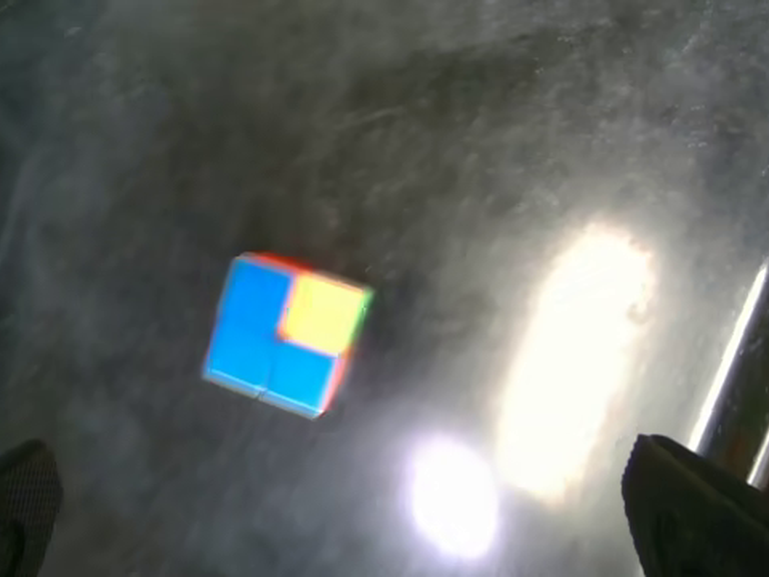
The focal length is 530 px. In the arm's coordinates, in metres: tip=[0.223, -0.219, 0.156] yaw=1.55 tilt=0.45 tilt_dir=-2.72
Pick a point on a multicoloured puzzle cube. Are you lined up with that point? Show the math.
Multicoloured puzzle cube: pixel (289, 318)
Spot straight below the gripper: (378, 342)
Error right in the image ≈ -0.032 m
Error up in the image ≈ 0.015 m
Image right, in the arm's axes = (cos(yaw), sin(yaw)) = (cos(1.55), sin(1.55)) = (0.021, 1.000)
Image up, in the arm's axes = (-sin(yaw), cos(yaw)) = (-1.000, 0.021)
Move = error right × image right + error up × image up = -0.032 × (0.021, 1.000) + 0.015 × (-1.000, 0.021) = (-0.016, -0.032) m
New position = tip + move = (0.223, -0.219) + (-0.016, -0.032) = (0.207, -0.251) m
Length of the move = √((-0.016)² + (-0.032)²) = 0.036 m
Lined up (within 0.02 m)? 0.036 ≥ 0.02, so no
